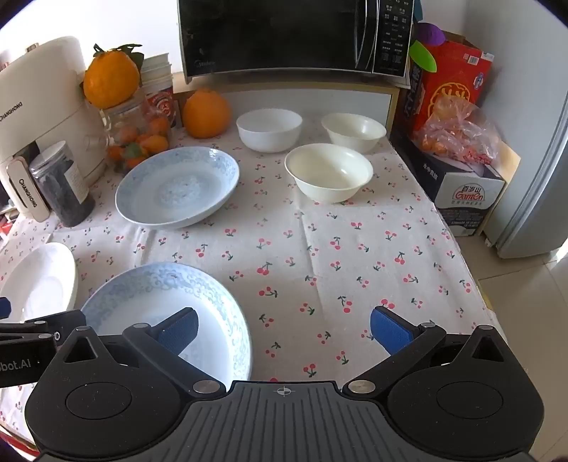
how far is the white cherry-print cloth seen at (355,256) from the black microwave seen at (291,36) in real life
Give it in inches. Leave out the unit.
16.4
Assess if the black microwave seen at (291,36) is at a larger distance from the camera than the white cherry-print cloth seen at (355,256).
yes
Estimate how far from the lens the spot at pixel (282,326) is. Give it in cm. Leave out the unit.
23.0
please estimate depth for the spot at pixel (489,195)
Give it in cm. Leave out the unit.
59.6
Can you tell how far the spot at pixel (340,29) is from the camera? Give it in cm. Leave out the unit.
37.3
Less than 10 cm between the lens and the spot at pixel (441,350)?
yes
